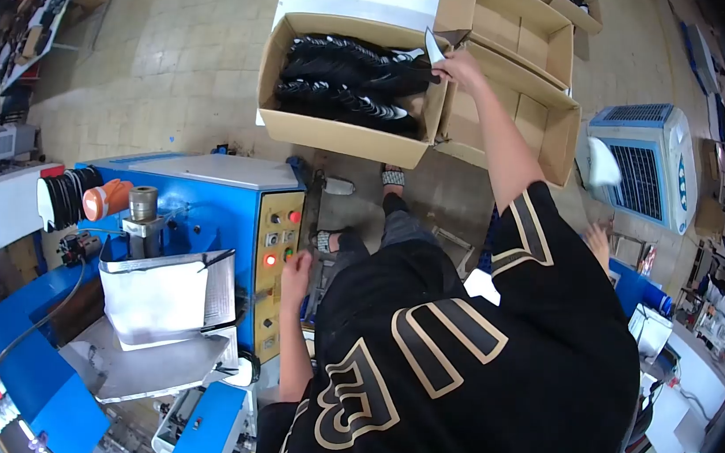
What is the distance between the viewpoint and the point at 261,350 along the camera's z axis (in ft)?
3.119

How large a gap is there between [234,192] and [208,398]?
116.7 centimetres

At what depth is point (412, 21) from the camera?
2.239 ft

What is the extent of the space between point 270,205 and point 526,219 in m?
0.711

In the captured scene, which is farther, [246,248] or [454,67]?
[246,248]

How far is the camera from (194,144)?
64.06 inches

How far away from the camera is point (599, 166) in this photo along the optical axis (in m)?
0.565

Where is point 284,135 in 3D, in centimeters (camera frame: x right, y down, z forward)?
(-20.9, -24.5, 68.0)

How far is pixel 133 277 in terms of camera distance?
1.418 ft

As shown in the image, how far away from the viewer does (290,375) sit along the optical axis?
1.498ft

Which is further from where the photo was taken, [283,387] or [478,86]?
[283,387]

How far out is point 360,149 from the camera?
0.693 metres

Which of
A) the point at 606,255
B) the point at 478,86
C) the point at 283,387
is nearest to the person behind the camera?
the point at 478,86

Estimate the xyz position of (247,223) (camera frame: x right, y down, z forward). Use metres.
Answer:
(-0.340, -0.010, 0.758)

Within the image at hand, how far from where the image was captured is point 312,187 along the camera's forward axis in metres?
1.593

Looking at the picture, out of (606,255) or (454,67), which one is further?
(606,255)

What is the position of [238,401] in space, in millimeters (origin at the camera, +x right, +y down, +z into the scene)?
(-661, 945, 1121)

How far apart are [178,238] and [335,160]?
3.061 feet

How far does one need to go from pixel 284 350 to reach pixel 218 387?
3.580 ft

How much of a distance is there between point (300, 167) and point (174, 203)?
2.901ft

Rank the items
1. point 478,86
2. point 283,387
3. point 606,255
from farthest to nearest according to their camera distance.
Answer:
point 606,255 > point 283,387 > point 478,86

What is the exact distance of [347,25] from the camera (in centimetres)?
62.5

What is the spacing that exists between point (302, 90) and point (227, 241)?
1.644 ft
